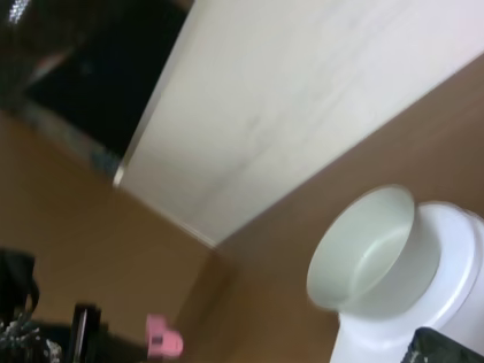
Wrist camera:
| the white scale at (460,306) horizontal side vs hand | Right. |
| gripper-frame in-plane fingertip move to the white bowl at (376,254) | Right 0.140 m, then down 0.123 m. |
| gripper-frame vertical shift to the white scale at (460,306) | Down 0.103 m. |
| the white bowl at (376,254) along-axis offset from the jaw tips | 0.241 m. |
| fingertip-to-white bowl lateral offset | Right 0.140 m. |
